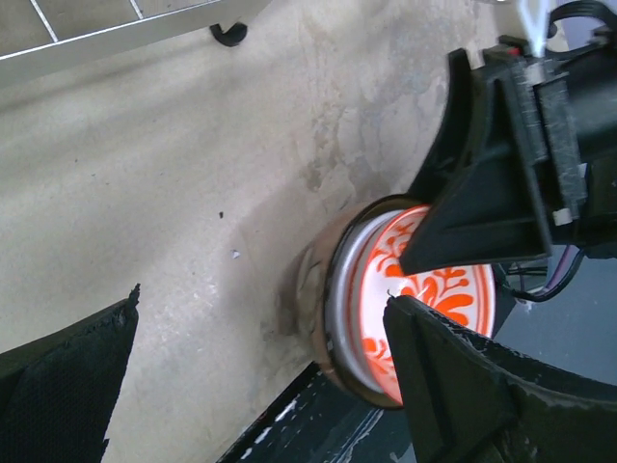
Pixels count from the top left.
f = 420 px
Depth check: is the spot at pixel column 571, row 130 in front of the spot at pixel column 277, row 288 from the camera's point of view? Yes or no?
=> Yes.
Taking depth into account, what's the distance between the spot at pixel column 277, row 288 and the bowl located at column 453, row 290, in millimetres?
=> Approx. 114 mm.
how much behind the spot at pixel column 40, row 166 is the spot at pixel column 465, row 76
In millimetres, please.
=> Approx. 62 mm.
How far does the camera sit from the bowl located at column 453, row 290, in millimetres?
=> Approx. 267 mm.
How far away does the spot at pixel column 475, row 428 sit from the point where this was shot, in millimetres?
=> Approx. 92 mm.
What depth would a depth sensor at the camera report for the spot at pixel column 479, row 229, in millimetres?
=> Approx. 229 mm.
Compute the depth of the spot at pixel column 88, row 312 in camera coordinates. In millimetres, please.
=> Approx. 208 mm.
